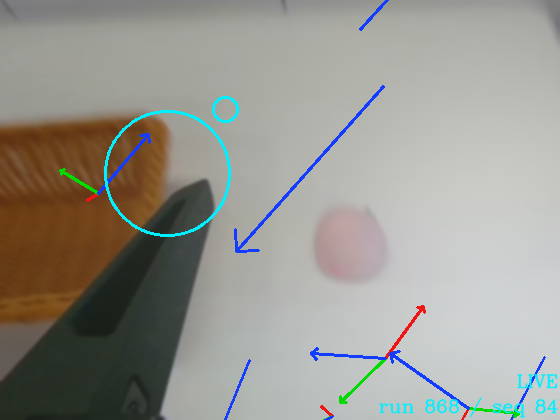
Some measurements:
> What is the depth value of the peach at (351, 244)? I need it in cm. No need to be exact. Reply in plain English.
The distance from the camera to the peach at (351, 244) is 38 centimeters.
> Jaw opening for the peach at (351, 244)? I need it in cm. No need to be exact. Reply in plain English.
A gripper closing on the peach at (351, 244) needs an opening of about 6 centimeters.
